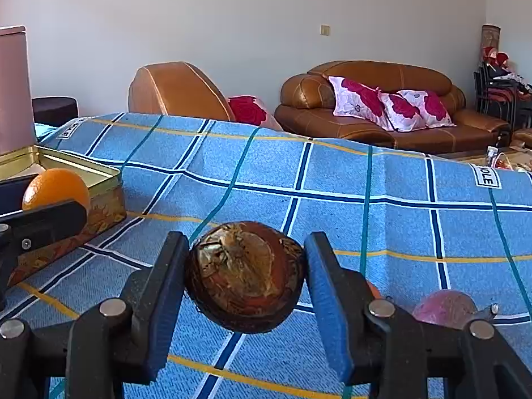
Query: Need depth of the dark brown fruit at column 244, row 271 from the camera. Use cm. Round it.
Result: The dark brown fruit at column 244, row 271 sits about 10 cm away.
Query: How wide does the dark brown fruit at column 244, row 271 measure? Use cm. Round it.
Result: About 4 cm, judging by the image.
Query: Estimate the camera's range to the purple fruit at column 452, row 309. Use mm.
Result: That's 167 mm.
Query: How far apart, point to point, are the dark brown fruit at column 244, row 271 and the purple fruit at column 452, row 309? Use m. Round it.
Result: My estimate is 0.15 m.
